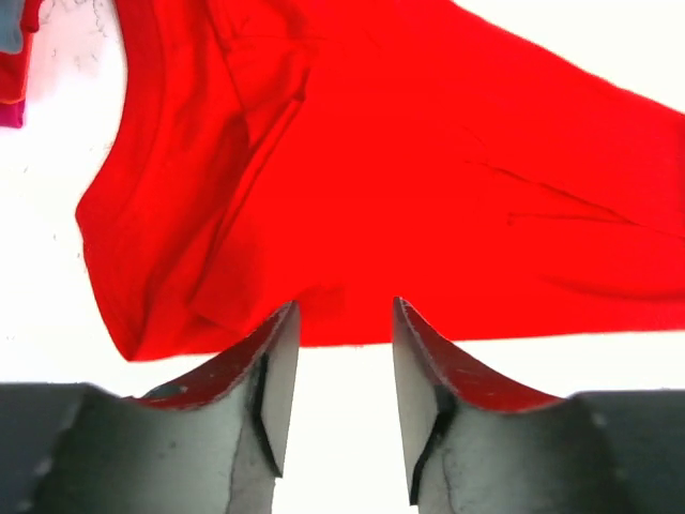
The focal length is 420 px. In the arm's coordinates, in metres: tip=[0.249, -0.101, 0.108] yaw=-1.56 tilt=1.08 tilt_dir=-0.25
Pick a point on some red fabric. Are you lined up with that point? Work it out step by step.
Red fabric: pixel (338, 157)
Spot straight below the gripper: (276, 314)
Offset right in the image ~ 0.035 m
Offset up in the image ~ 0.093 m
Image right, in the arm's axes = (cos(yaw), sin(yaw)) = (cos(-1.56), sin(-1.56)) = (0.011, -1.000)
Image up, in the arm's axes = (-sin(yaw), cos(yaw)) = (1.000, 0.011)
Move = offset right * image right + offset up * image up = 0.035 * (0.011, -1.000) + 0.093 * (1.000, 0.011) = (0.093, -0.034) m
New position = tip + move = (0.249, -0.101) + (0.093, -0.034) = (0.342, -0.135) m
Distance to move = sqrt(0.093**2 + (-0.034)**2) = 0.099 m
Lined up (within 0.02 m)? 0.099 >= 0.02, so no
